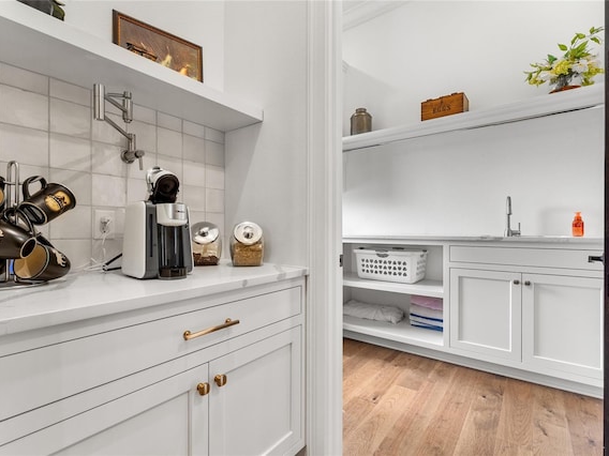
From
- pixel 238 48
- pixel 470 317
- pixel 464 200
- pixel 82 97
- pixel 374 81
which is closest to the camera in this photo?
pixel 82 97

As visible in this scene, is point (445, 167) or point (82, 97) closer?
point (82, 97)

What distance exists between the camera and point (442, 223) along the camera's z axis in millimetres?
2647

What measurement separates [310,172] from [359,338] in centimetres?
183

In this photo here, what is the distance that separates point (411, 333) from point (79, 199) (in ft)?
7.16

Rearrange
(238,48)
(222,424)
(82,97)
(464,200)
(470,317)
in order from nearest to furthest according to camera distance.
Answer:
(222,424) < (82,97) < (238,48) < (470,317) < (464,200)

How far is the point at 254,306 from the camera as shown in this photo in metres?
1.08

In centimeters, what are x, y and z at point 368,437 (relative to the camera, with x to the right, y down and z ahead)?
(29, 95, 150)

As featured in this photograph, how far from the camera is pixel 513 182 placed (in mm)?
2346

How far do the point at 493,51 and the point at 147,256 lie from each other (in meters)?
2.76

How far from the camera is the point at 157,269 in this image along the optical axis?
1.00 m

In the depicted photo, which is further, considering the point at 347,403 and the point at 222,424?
the point at 347,403

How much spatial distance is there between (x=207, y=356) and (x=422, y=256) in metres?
1.99

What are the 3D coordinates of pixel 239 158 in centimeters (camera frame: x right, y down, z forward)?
(-30, -32, 156)

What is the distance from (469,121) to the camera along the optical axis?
2188 mm

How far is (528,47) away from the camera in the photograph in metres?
2.33

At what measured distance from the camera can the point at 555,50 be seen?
2.22 m

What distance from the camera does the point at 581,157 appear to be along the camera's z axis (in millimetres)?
2098

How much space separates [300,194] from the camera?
1318mm

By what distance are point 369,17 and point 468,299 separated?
8.51ft

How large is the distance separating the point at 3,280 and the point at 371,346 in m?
2.28

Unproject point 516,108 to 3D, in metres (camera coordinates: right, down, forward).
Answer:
(1.28, -0.72, 2.00)
